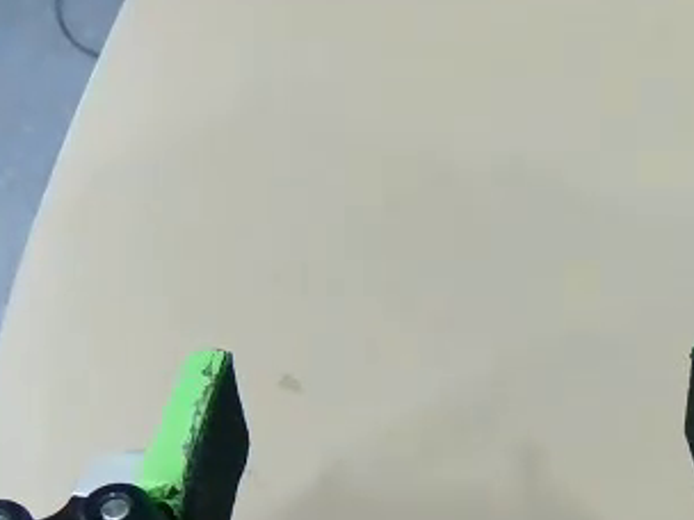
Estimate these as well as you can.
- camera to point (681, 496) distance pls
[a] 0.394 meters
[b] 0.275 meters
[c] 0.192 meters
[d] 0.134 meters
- [a]
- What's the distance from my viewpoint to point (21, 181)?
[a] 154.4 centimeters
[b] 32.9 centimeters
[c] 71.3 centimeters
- [a]
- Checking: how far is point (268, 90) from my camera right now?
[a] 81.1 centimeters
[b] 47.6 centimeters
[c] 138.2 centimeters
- [b]
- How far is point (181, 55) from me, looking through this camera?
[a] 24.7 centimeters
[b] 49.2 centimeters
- [b]
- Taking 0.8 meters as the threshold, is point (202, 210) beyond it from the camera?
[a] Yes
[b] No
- [b]
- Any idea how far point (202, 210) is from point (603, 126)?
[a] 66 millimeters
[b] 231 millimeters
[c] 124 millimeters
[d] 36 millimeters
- [b]
